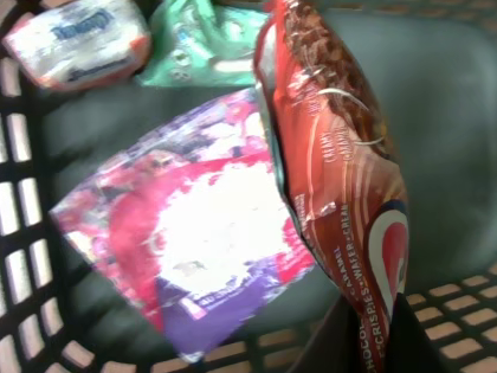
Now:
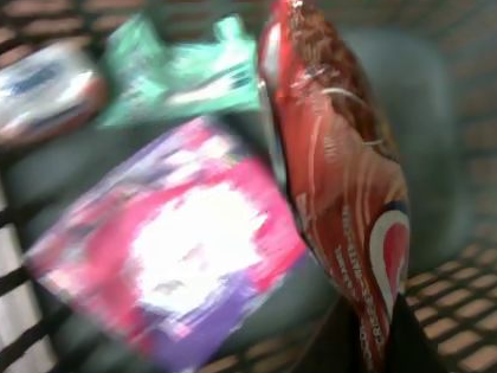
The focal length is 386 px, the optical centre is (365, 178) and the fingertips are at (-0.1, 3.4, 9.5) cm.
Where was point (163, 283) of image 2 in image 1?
[184, 263]
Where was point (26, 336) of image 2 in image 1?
[39, 294]
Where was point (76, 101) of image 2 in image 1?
[119, 55]
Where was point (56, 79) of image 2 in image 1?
[102, 29]
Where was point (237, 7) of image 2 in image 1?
out of view
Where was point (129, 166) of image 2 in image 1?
[166, 132]
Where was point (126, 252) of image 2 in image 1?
[151, 223]
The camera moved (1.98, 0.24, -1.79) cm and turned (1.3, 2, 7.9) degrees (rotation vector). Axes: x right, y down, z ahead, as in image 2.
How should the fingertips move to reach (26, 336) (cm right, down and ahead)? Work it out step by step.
In image 1: (39, 294)
Lens distortion: small
With the camera's turn undone = (39, 294) rotated by (-1.3, -2, -7.9) degrees = (33, 354)
Disparity in y = 354 - 336 = 18 px
Pixels from centre = 354 - 178 = 176 px
Depth = (focal length × move down - pixels from centre × move ahead) / disparity = (386 × 0.24 - 176 × (-1.79)) / 18 = (92.64 - (-315.04)) / 18 = 407.68 / 18 = 22.6 cm
Right of the camera ≈ -20.1 cm
Down from the camera ≈ 9.4 cm
From the fingertips = (right, down, depth) - fingertips = (-20.1, 9.4, 22.6) - (-0.1, 3.4, 9.5) = (-20.0, 6.0, 13.1) cm
Is that point where the fingertips would close? no
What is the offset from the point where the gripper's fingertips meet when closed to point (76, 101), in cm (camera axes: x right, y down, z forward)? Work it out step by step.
In image 1: (119, 55)
Lens distortion: small, but the parallax is too slight for a reliable depth
Depth by eye ≈ 20.5 cm
Right of the camera ≈ -15.6 cm
Down from the camera ≈ -4.2 cm
From the fingertips = (right, down, depth) - fingertips = (-15.6, -4.2, 20.5) - (-0.1, 3.4, 9.5) = (-15.5, -7.6, 11.0) cm
Is that point where the fingertips would close? no
